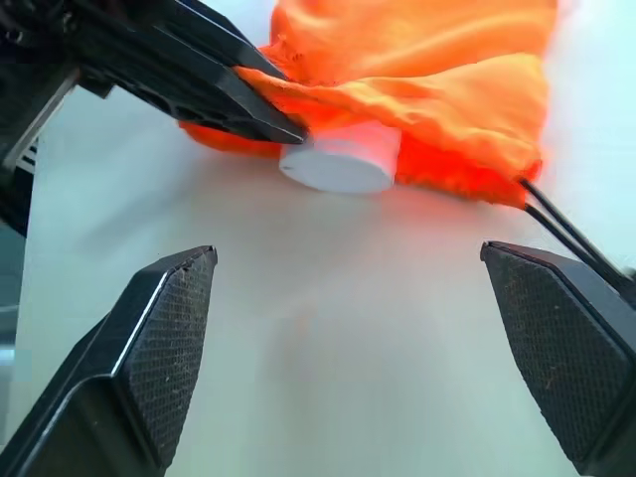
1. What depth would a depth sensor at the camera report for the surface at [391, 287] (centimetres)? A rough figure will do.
Estimated at 13 centimeters.
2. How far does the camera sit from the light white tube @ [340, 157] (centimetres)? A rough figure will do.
14 centimeters from the camera.
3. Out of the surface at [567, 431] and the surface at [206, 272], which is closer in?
It looks like the surface at [567, 431] is nearer.
